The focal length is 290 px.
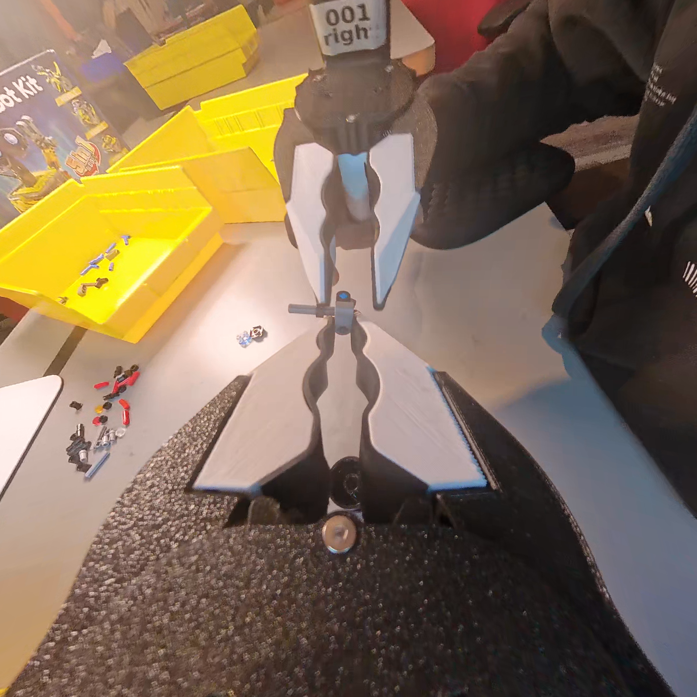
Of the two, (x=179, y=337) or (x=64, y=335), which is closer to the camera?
(x=179, y=337)

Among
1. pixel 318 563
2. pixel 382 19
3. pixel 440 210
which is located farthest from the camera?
pixel 440 210

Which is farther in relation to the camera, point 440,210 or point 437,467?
point 440,210

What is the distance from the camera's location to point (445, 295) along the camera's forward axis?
26.7cm

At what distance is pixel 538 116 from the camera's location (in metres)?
0.290

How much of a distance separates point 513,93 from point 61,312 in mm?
515

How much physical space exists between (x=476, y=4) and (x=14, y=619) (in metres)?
1.237

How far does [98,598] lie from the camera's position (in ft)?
0.156

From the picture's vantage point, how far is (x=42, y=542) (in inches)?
9.46

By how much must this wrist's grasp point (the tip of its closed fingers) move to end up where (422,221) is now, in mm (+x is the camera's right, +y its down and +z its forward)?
(77, -118, 153)

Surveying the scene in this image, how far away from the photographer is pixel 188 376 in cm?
30.1

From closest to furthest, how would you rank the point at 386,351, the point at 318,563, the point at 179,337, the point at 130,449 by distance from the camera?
the point at 318,563, the point at 386,351, the point at 130,449, the point at 179,337

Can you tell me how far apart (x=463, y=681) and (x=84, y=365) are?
18.44 inches

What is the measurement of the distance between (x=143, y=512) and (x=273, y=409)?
0.115 ft

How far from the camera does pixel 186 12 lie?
96.2cm

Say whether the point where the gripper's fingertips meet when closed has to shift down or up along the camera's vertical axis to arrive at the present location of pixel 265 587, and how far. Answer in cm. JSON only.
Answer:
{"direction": "down", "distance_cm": 5.2}

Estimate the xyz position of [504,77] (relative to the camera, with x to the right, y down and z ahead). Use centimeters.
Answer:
(14.3, -24.7, 26.7)

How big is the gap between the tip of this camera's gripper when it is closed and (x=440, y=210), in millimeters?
222

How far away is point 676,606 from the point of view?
133 mm

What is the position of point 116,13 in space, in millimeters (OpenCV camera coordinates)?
(-541, -782, 682)

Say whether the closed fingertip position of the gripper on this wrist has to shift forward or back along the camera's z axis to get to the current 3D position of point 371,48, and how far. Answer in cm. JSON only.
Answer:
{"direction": "forward", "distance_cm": 2.2}

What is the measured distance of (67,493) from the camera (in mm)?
260

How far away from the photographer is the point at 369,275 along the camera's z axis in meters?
0.310

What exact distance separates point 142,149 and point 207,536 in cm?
62.8

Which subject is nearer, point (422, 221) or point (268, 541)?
point (268, 541)

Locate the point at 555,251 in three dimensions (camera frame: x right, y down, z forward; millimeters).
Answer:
(185, -87, 261)

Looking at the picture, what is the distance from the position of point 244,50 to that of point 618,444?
104.2cm
